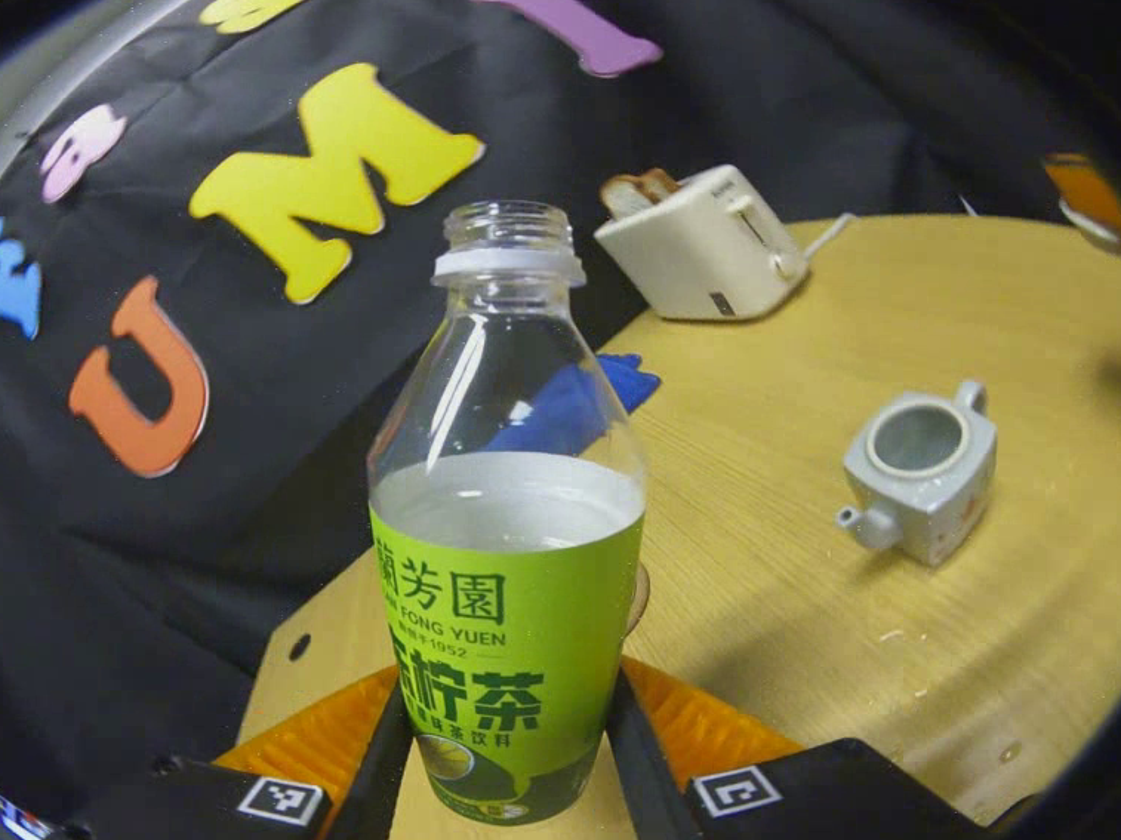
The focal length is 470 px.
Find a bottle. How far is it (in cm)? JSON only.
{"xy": [504, 455], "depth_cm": 8.3}
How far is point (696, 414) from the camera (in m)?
0.38
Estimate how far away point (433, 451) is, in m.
0.09
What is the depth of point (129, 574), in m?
0.63
